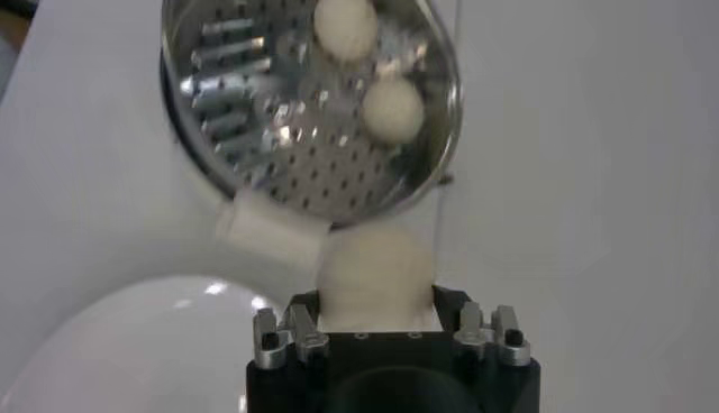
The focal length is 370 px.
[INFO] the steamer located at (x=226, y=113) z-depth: 35.2 centimeters
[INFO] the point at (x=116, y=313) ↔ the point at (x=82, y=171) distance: 16.5 centimeters
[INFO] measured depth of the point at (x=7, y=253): 37.6 centimeters
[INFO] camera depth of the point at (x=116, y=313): 39.7 centimeters
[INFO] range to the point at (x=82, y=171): 41.5 centimeters
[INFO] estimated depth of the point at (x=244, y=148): 35.7 centimeters
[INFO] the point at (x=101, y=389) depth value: 39.2 centimeters
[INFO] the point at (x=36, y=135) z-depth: 40.0 centimeters
